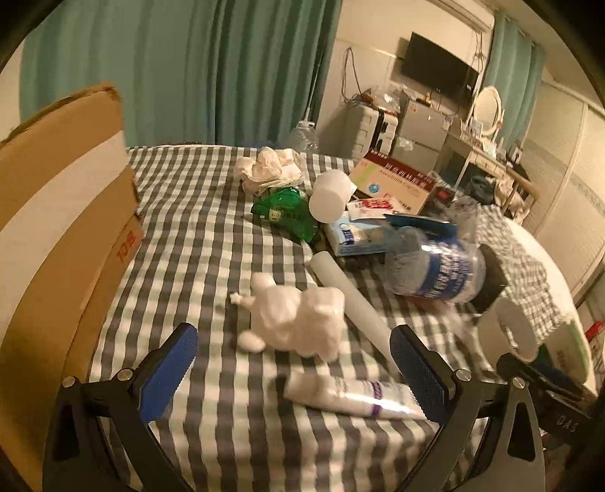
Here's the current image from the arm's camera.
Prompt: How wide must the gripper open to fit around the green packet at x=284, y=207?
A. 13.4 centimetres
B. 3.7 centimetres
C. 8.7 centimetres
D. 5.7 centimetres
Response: D

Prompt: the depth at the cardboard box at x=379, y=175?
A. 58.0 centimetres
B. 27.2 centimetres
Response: B

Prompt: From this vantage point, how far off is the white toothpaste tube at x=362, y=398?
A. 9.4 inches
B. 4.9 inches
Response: B

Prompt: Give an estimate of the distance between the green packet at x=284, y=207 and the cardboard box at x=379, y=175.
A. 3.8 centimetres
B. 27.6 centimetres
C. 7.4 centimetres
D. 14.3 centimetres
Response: D

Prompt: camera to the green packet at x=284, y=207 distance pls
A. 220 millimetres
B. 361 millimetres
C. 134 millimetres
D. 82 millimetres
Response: A

